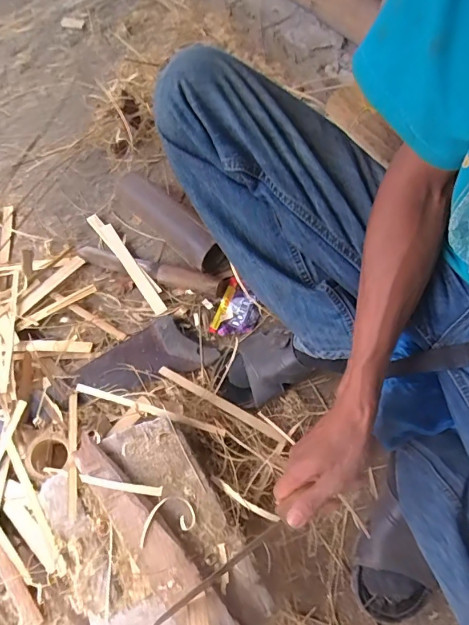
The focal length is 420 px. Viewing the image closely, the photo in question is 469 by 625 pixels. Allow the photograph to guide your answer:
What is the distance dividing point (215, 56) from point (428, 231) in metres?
0.271

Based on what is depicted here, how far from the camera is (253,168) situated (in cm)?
44.8

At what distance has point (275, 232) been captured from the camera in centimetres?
49.9

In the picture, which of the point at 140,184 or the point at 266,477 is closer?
the point at 266,477

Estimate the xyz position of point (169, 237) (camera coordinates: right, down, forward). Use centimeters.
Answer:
(-11.9, -13.7, 76.8)

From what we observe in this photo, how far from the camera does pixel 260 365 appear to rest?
646 millimetres

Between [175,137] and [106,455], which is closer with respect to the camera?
[175,137]

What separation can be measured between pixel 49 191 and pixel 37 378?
1.328 feet

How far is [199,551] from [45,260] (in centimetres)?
57.8

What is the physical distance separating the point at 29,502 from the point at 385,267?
0.590m

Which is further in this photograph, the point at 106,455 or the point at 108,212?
the point at 108,212

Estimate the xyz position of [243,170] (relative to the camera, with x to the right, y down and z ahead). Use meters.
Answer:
(0.010, -0.148, 0.438)

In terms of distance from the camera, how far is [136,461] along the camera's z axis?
55.6cm

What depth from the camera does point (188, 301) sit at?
75.1 centimetres

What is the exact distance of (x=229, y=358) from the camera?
26.67 inches

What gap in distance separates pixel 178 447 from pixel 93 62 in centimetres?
99.1

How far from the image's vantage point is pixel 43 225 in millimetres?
839

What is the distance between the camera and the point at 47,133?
0.928 m

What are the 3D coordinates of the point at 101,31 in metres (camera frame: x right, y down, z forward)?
(-0.338, -0.717, 1.072)

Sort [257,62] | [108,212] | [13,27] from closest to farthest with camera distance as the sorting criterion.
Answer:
[108,212] < [257,62] < [13,27]

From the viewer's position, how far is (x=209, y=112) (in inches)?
16.56

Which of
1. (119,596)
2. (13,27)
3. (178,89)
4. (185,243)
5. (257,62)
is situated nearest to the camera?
(178,89)

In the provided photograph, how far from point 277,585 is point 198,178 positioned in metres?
0.533
